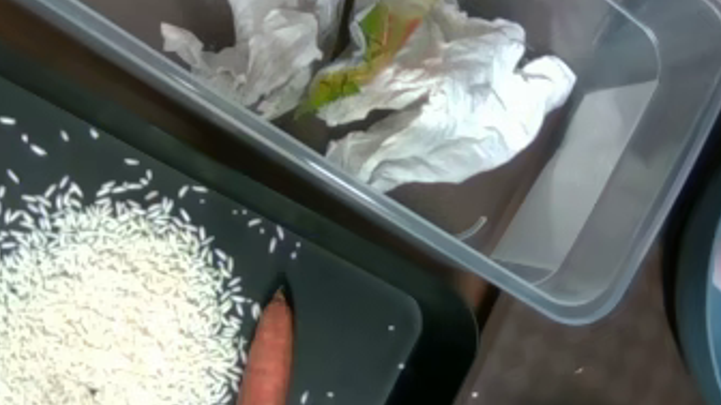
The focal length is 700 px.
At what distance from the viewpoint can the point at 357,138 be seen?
307 mm

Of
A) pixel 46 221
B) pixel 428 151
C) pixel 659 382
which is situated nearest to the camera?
pixel 46 221

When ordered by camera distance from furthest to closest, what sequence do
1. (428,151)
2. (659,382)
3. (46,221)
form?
1. (659,382)
2. (428,151)
3. (46,221)

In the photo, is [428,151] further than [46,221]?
Yes

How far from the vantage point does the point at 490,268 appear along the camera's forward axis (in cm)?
23.2

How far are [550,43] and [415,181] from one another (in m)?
0.09

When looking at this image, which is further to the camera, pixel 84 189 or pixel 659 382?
pixel 659 382

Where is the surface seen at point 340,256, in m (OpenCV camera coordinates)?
(-0.010, 0.024, 0.317)

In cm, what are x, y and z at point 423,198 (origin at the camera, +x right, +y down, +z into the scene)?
(2.9, -0.2, 32.9)

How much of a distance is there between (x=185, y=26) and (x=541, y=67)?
166 millimetres

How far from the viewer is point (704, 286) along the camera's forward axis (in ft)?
1.01

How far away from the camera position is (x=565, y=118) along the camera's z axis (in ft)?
1.12

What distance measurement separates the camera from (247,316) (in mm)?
306

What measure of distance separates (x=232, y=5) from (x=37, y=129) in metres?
0.10

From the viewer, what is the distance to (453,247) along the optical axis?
229 millimetres

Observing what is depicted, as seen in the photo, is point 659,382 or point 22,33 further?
point 659,382

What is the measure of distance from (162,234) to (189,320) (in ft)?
0.13

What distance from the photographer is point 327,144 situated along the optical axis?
0.31 metres

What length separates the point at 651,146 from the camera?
0.27 metres

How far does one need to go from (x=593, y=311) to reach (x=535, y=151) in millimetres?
117

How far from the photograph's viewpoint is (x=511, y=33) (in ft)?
1.03

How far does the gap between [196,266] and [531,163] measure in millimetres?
166

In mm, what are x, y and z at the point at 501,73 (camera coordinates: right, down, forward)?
(62, -57, 316)
